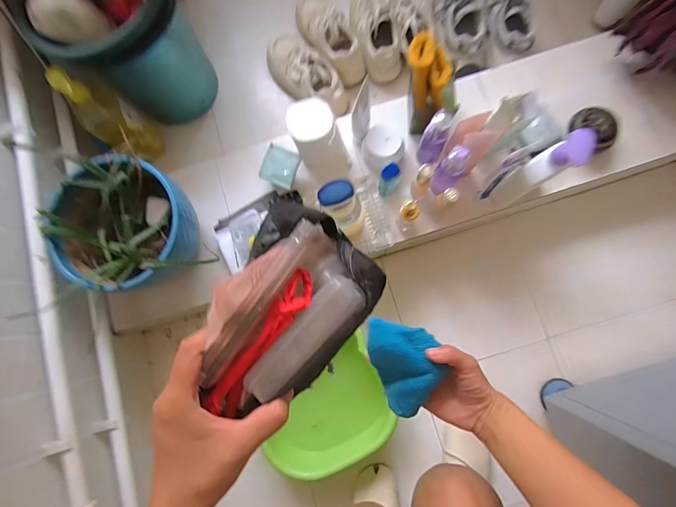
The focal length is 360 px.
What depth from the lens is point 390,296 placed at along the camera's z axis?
0.791 meters

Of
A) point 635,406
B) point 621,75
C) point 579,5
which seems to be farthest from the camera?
point 579,5

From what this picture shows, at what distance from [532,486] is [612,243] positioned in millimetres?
619

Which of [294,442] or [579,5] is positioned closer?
[294,442]

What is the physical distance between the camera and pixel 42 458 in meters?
0.511

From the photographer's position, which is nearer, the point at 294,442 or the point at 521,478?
the point at 521,478

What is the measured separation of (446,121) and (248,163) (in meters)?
0.408

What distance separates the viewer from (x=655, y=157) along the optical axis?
2.165ft

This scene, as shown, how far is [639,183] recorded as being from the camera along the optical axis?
75.3cm

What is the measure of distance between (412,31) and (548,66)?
0.289 m

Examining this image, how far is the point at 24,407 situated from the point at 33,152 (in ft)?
1.315

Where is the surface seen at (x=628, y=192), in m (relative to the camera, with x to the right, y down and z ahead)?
(0.609, -0.128, 0.752)

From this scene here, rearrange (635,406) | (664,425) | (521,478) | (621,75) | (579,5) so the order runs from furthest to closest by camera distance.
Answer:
(579,5)
(621,75)
(635,406)
(664,425)
(521,478)

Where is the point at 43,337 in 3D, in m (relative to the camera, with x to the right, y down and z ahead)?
(-0.444, 0.126, 0.548)

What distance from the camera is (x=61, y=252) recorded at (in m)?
0.594

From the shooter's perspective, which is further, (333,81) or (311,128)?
(333,81)

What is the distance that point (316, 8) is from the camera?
2.750 ft

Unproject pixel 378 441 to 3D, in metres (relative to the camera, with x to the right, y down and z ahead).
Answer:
(0.077, 0.356, 0.686)

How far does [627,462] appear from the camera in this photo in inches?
19.20

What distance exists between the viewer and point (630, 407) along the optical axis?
57.5 centimetres

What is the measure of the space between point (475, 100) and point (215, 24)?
26.65 inches

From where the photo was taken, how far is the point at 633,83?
0.717 metres

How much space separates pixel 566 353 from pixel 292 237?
28.96 inches
